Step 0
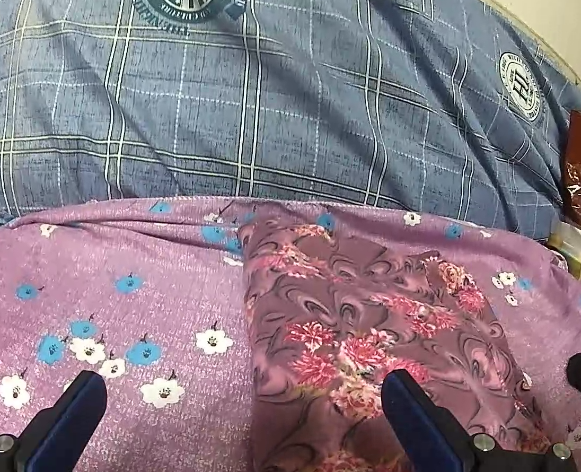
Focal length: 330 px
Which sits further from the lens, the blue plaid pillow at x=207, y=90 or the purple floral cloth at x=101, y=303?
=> My answer is the blue plaid pillow.
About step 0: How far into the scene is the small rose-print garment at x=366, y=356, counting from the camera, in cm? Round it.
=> 17 centimetres or so.
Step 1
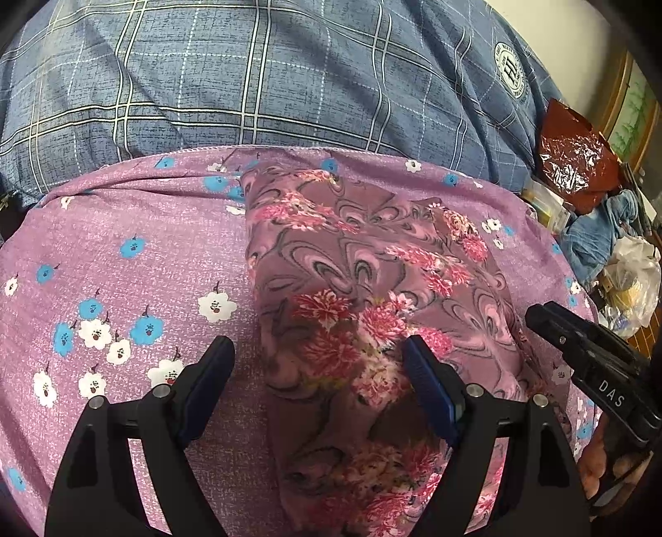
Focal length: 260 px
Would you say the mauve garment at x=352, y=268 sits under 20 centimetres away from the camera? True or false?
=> true
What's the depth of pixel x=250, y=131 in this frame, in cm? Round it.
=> 23 centimetres from the camera.
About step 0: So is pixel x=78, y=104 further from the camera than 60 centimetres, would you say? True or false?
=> false
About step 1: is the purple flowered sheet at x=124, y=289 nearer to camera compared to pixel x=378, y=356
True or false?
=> false
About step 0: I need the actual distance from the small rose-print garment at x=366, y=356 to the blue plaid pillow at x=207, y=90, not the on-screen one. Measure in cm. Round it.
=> Approximately 30 centimetres.
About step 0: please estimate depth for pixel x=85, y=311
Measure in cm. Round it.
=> About 20 centimetres.
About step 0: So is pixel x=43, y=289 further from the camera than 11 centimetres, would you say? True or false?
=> true
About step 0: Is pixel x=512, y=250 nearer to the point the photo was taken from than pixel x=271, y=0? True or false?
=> false
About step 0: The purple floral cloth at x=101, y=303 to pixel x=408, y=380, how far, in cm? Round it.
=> Close to 21 centimetres.
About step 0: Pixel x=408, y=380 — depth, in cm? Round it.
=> Approximately 10 centimetres.
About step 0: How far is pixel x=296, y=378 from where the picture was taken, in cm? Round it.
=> Around 15 centimetres.
